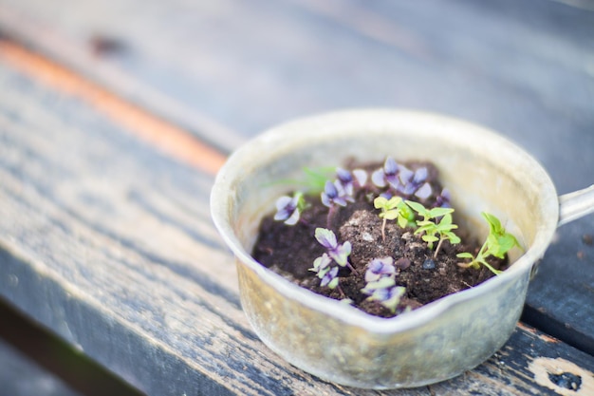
> Tell me which of the spot at pixel (258, 119) and the pot rim sits nearer to the lens.
Looks like the pot rim.
> What depth does the camera see the spot at pixel (21, 213) at?
Depth: 0.541 m.
> How far is the spot at pixel (258, 119) located from the sprout at (491, 245)?
Roughly 0.239 m in a straight line.
> the spot at pixel (576, 124) vs the spot at pixel (269, 235), which is further away
The spot at pixel (576, 124), I'd say.
> What's the 3D distance the spot at pixel (269, 235) to the pot rim at (350, 311)?
I get 0.109 m.
> Could you estimate how far the sprout at (491, 245) is from the camera?
0.439 m, roughly.
> Please estimate how far the spot at pixel (576, 124) lies from the spot at pixel (21, 213).
I'd say 0.338 m.
